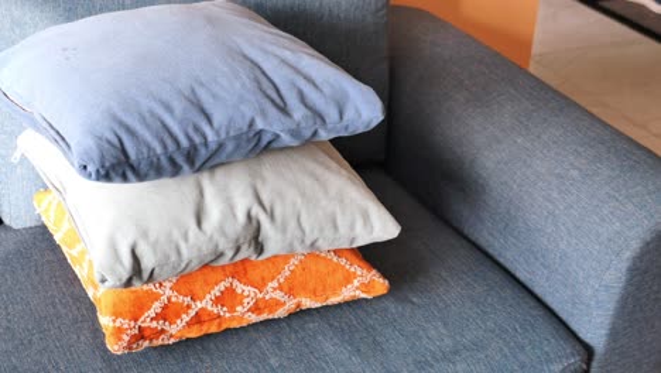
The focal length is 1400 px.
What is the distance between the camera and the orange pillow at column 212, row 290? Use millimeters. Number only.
1844
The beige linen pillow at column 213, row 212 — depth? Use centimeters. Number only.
180.0
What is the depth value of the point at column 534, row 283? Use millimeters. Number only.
2009
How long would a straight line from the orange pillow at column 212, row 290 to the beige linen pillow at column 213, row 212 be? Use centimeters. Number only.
11.2
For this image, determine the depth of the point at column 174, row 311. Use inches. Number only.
71.8
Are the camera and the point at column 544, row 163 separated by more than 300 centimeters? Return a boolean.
false
